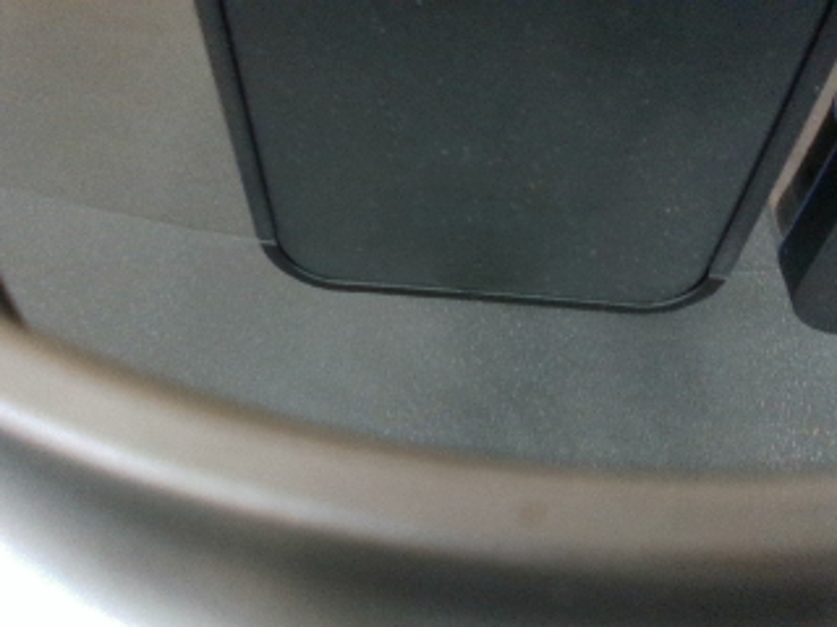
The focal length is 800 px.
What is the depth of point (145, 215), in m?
0.371
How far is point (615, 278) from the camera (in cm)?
20.2
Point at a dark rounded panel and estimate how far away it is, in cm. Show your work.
Position in the image: (495, 131)
Edges: (236, 155), (759, 155)
Span in the image = 759 − 236 = 523 px
Actual span ≈ 11.3 cm
Depth = focal length × actual span ÷ span in the image = 800 × 11.3 ÷ 523 = 17.3 cm
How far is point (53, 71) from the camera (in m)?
0.427
